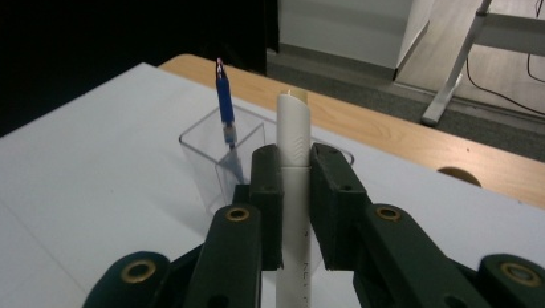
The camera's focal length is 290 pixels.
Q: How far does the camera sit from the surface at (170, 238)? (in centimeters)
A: 28 cm
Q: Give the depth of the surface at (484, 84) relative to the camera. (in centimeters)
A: 157 cm
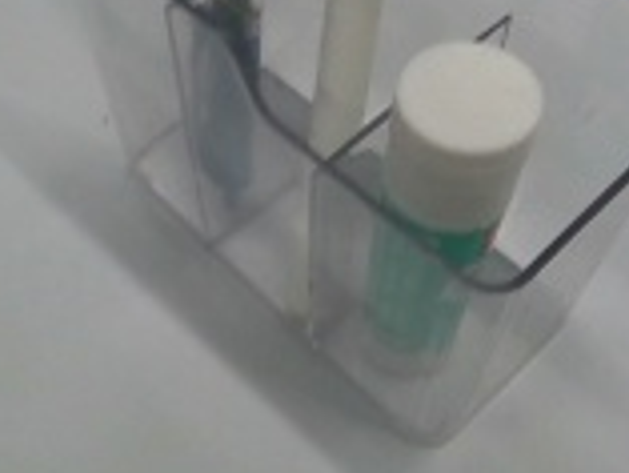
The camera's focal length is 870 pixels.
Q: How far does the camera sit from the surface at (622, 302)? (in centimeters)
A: 25 cm
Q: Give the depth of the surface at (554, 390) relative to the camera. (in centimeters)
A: 23 cm
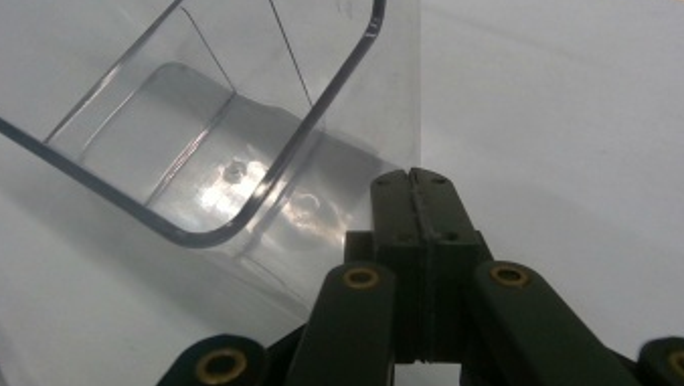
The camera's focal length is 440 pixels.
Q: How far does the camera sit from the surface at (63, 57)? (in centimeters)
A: 21 cm
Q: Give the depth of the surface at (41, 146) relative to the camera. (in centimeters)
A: 19 cm
